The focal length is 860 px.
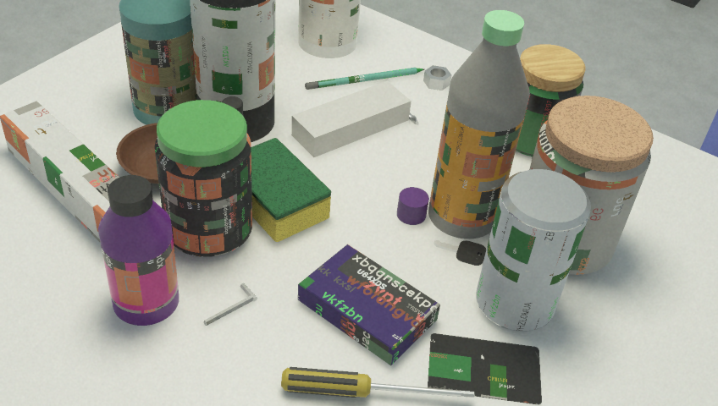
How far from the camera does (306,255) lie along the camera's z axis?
2.401 feet

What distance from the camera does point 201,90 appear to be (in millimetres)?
807

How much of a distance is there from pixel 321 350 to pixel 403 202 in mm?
165

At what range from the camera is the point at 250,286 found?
2.305ft

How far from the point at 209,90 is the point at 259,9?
0.10 metres

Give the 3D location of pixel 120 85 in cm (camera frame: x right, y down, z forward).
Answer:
(-24.8, -12.3, 89.1)

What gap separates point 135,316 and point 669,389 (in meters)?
0.41

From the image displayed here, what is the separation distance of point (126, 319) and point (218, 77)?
0.24 m

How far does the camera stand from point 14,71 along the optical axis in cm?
210.9

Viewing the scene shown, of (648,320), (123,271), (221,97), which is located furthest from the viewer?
(221,97)

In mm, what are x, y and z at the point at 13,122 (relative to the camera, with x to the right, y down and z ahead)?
(-311, -73, 769)

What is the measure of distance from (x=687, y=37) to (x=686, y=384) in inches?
79.62

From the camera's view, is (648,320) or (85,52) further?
(85,52)

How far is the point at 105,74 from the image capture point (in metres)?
0.90

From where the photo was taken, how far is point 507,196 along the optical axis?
0.62 metres

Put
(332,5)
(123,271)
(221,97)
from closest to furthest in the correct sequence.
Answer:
(123,271) → (221,97) → (332,5)

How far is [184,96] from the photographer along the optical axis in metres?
0.83

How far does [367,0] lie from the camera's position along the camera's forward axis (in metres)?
2.48

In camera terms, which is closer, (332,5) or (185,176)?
(185,176)

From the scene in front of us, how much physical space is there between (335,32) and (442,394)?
455mm

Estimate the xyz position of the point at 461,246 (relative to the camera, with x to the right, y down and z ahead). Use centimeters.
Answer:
(8.9, 3.8, 74.9)

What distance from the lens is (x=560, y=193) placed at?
62.9cm
